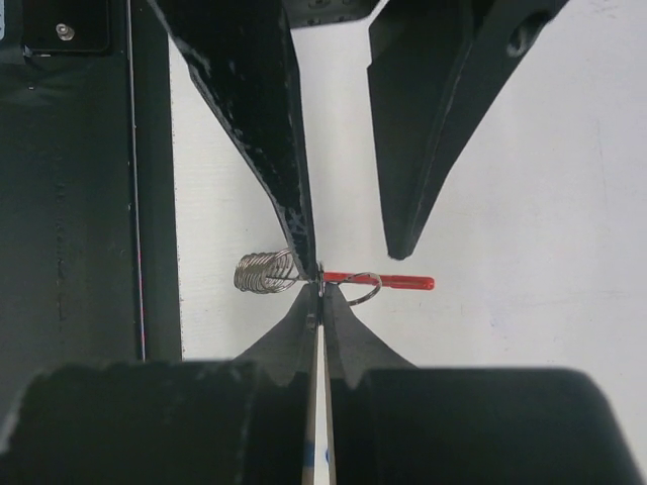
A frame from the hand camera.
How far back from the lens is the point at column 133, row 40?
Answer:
Roughly 0.365 metres
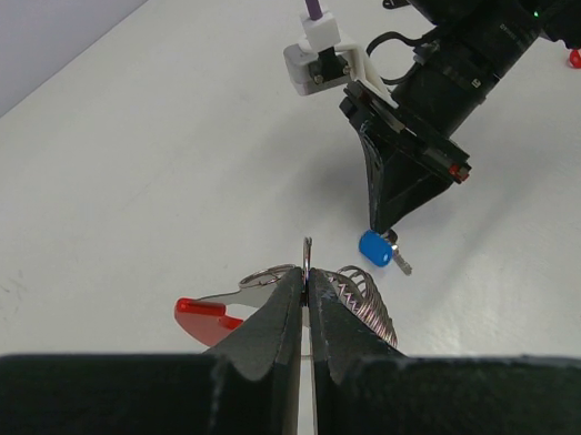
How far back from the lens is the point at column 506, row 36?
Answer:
Roughly 0.277 metres
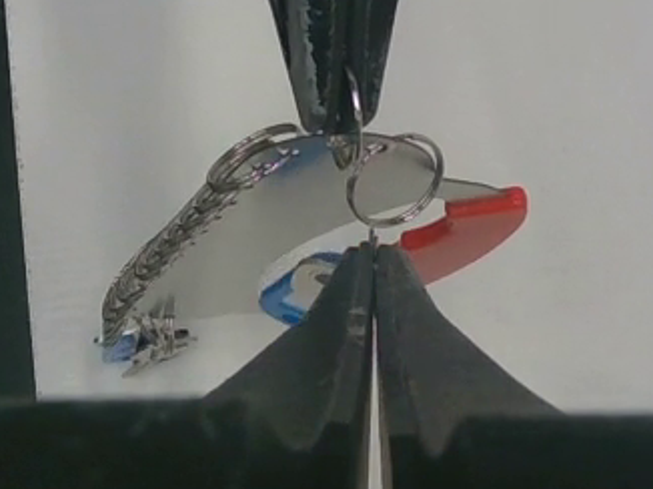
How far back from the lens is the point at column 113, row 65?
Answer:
Roughly 0.395 metres
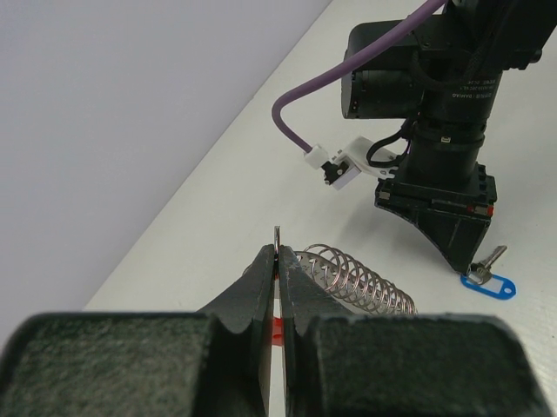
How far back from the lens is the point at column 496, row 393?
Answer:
Roughly 0.030 metres
